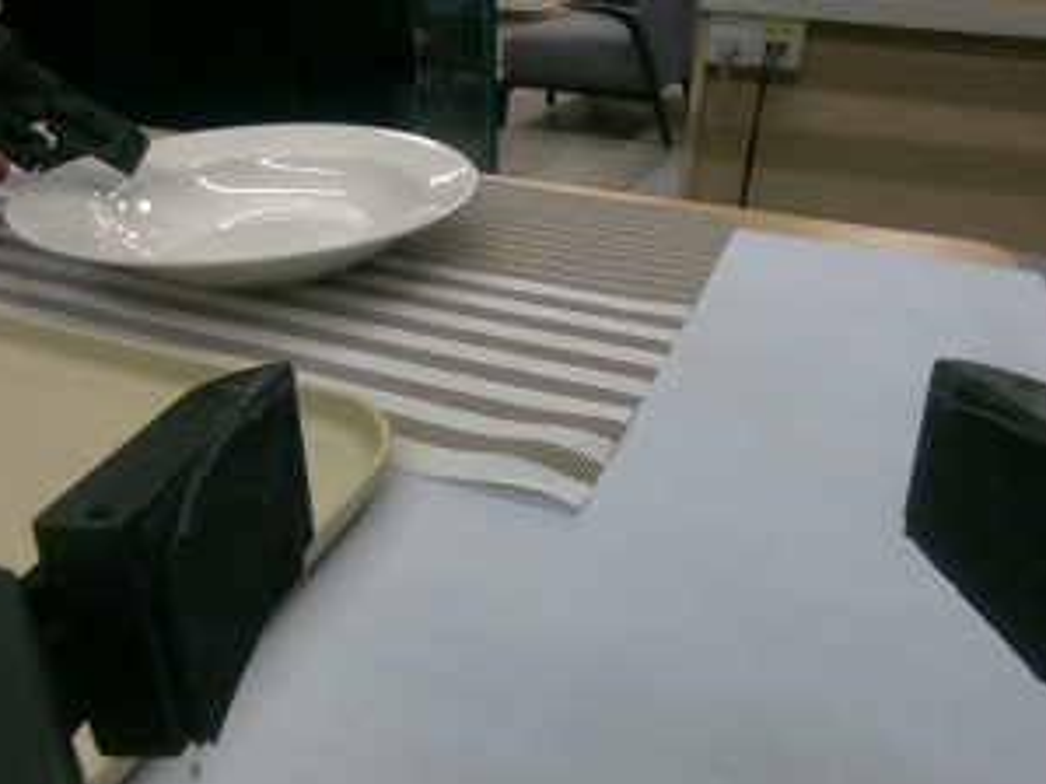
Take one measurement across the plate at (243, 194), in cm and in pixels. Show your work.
Actual span ≈ 19.9 cm
Edge pixels: (13, 232), (475, 181)
Span in the image = √((475 - 13)² + (232 - 181)²) = 465 px
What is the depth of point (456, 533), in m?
0.22
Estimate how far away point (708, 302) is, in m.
0.35
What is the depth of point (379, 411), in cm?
24.2
